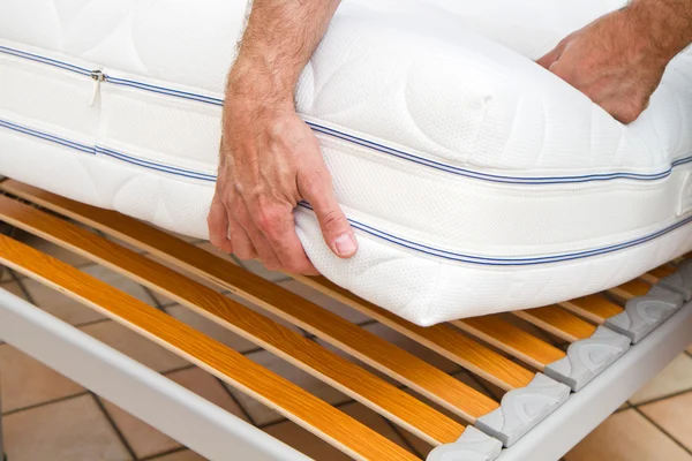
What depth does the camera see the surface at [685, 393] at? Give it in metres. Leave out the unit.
1.686
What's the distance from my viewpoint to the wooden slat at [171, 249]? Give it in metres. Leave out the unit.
1.322
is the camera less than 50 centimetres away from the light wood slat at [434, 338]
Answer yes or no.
No.
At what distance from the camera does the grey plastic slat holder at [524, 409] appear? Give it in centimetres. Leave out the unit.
110.0
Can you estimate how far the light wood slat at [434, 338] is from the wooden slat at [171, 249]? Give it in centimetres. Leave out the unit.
28.1
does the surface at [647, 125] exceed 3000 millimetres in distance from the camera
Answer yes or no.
No.
